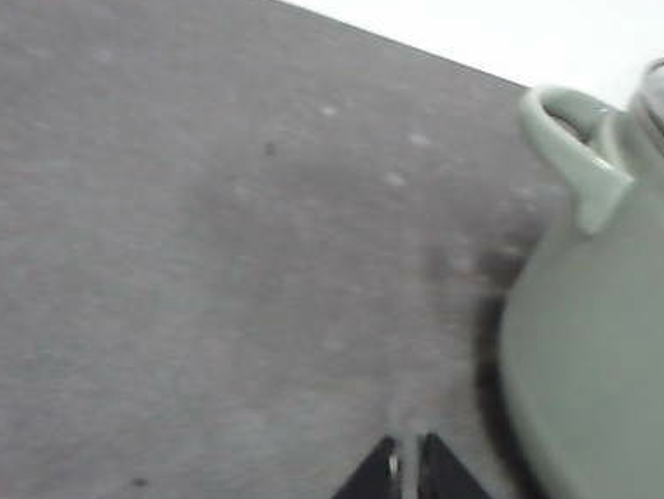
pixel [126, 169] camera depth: 400 mm.
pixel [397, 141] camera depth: 533 mm.
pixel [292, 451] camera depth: 280 mm.
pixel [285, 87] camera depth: 549 mm.
